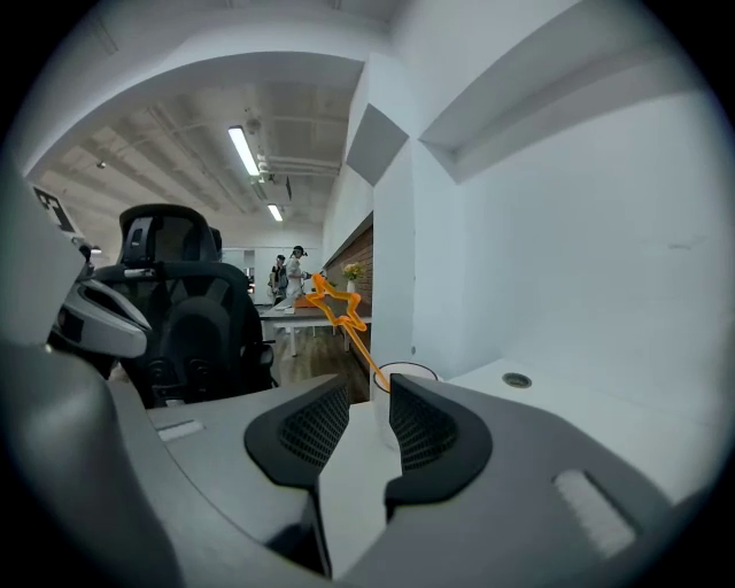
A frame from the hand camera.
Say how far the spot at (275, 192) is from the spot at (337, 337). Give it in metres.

3.2 meters.

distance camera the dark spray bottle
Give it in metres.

Not found.

